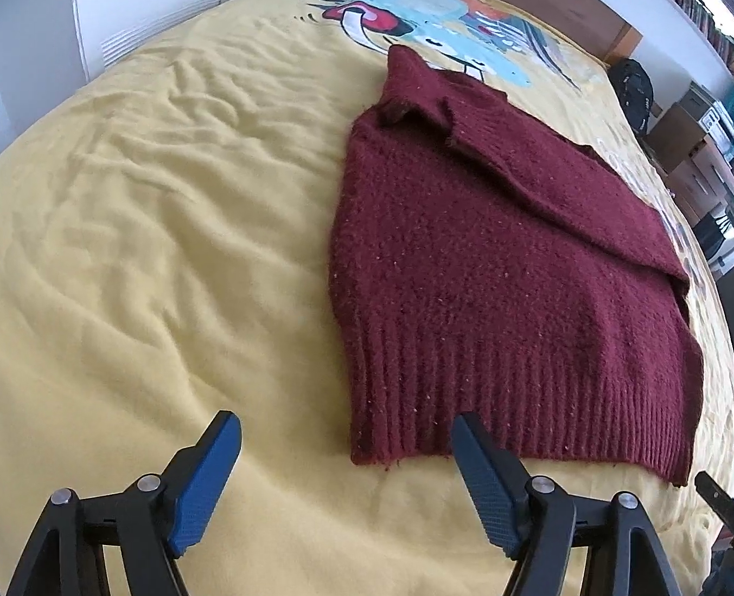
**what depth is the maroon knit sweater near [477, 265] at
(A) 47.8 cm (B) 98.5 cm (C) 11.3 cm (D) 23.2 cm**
D

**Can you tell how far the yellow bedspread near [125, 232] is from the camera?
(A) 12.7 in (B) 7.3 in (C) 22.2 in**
B

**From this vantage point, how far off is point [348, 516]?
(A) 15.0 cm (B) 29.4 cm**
A

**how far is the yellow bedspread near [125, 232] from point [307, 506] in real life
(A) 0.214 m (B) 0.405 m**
A

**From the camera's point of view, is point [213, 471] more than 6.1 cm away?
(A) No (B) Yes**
B

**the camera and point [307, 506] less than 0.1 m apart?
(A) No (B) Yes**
A

